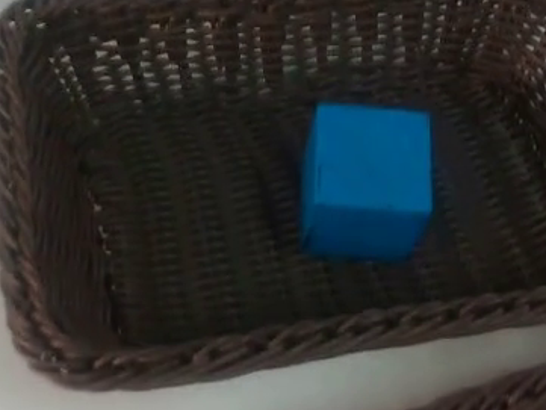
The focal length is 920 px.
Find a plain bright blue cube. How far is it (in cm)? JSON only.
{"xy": [365, 208], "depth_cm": 37.7}
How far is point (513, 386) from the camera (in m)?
0.352
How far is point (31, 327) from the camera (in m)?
0.338
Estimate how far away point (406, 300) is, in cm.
42.1
